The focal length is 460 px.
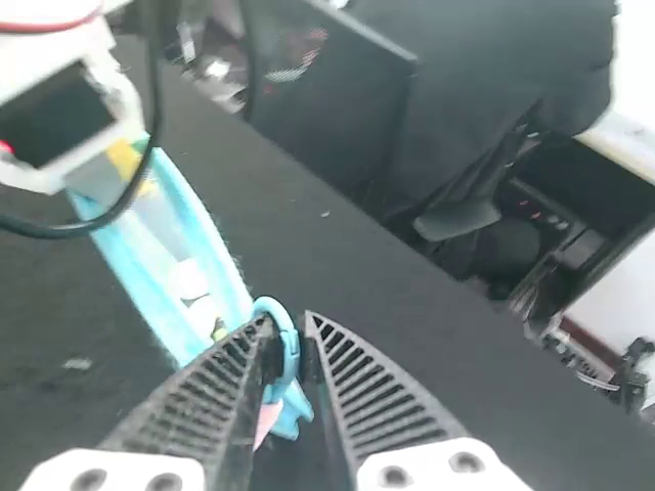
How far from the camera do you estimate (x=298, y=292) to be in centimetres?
42.7

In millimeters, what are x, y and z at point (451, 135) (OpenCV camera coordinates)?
(207, -165, 739)

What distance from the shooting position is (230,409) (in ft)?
0.303

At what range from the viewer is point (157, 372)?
326 millimetres

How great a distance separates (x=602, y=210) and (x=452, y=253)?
0.720 meters

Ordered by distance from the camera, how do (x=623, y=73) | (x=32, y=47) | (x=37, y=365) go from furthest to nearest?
(x=623, y=73), (x=37, y=365), (x=32, y=47)

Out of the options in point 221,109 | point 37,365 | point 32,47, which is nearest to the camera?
point 32,47

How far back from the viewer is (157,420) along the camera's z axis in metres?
0.088

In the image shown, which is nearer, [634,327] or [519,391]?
[519,391]

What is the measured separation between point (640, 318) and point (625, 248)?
0.219 m

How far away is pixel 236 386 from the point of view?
100 millimetres

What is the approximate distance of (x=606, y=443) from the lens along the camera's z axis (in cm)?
40.5

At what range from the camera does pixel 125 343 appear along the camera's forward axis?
335 mm

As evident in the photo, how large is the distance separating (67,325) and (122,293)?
46 millimetres

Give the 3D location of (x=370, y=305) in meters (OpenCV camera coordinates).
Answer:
(0.047, 0.063, 0.441)

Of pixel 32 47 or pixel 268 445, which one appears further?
pixel 268 445

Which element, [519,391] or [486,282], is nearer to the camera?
[519,391]

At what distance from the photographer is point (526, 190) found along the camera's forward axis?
1466mm

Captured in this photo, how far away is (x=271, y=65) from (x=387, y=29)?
19.3 cm

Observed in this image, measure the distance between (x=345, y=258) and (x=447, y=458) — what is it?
40.3 cm

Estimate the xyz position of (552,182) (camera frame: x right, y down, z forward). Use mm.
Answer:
(706, -173, 1431)

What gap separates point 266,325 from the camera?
5.01 inches

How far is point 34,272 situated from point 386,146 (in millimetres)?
479
